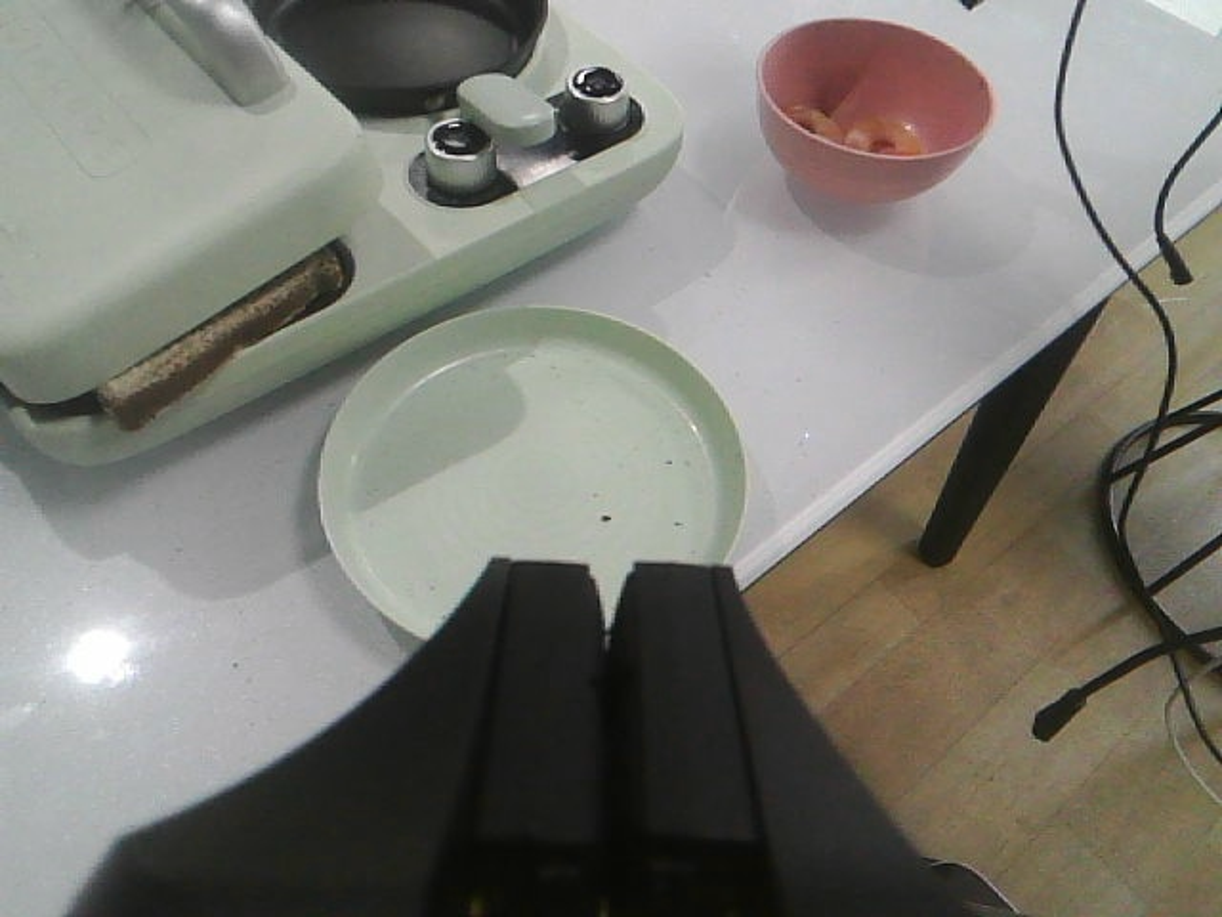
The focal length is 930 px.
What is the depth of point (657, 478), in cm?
42.6
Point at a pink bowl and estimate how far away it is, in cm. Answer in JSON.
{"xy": [850, 67], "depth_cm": 58.3}
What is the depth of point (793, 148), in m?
0.515
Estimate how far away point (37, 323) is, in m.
0.329
